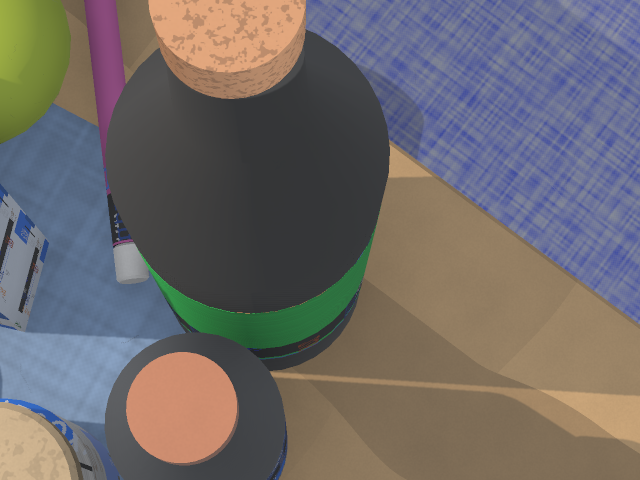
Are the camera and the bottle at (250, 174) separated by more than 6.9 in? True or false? true
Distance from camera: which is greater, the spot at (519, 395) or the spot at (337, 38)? The spot at (337, 38) is the more distant one.
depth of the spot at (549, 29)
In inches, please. 52 in or so.
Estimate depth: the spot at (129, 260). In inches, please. The spot at (129, 260) sits about 22 in away.
